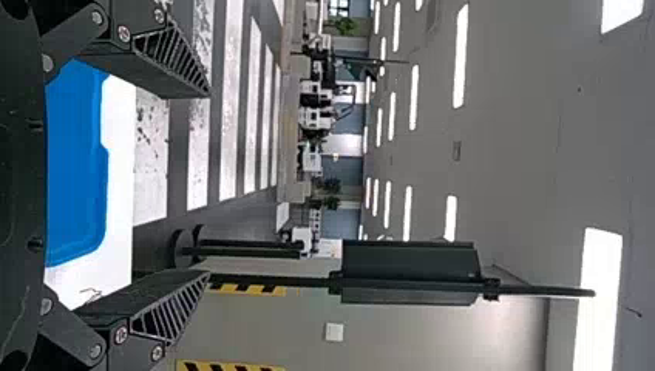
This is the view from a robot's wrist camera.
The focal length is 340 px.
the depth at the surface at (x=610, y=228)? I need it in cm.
I'd estimate 189.2 centimetres.
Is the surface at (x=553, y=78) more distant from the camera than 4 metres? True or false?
False
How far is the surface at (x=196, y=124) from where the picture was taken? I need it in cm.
That's 264.8 centimetres.
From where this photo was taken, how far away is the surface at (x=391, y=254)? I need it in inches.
The surface at (x=391, y=254) sits about 68.3 inches away.
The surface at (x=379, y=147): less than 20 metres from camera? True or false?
True
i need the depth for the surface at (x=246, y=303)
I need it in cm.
Approximately 241.3 centimetres.
